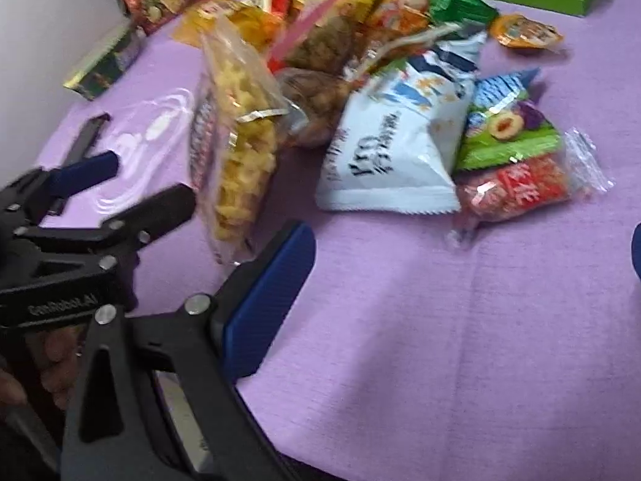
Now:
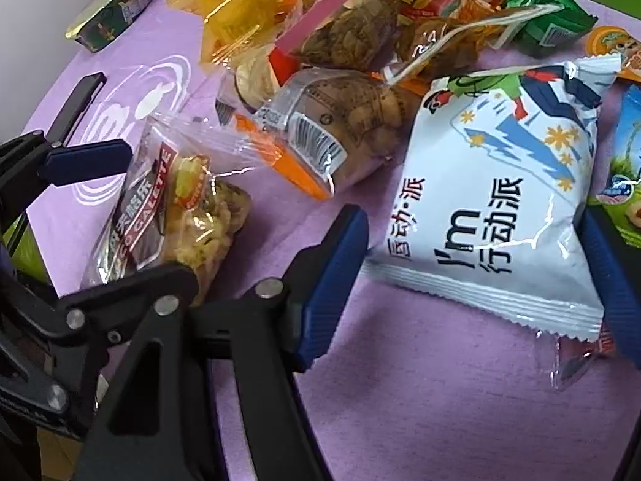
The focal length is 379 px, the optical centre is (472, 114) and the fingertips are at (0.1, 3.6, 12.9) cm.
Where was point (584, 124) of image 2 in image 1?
[455, 79]
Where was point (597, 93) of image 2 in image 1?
[468, 59]
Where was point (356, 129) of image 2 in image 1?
[318, 107]
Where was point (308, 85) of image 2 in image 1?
[287, 76]
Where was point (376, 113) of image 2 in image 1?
[334, 99]
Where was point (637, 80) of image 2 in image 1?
[528, 46]
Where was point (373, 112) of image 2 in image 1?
[331, 97]
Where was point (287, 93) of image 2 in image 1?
[277, 83]
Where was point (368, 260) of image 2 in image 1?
[318, 193]
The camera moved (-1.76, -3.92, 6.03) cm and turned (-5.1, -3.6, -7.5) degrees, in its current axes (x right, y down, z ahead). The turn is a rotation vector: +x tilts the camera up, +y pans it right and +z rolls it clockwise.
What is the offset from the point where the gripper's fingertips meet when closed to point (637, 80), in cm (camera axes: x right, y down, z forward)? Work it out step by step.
In image 1: (528, 46)
Lens distortion: too large to triangulate
Estimated depth ≈ 15.4 cm
Right of the camera ≈ 7.2 cm
Down from the camera ≈ -1.5 cm
From the fingertips = (right, down, depth) - fingertips = (7.2, -1.5, 15.4) - (0.1, 3.6, 12.9) = (7.1, -5.1, 2.5) cm
If I closed now, would that point be between the fingertips? no
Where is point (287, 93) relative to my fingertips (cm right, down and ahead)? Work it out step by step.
In image 1: (277, 83)
Lens distortion: too large to triangulate
Estimated depth ≈ 12.7 cm
Right of the camera ≈ -6.7 cm
Down from the camera ≈ -0.8 cm
From the fingertips = (right, down, depth) - fingertips = (-6.7, -0.8, 12.7) - (0.1, 3.6, 12.9) = (-6.8, -4.4, -0.2) cm
If I closed now, would that point be between the fingertips? no
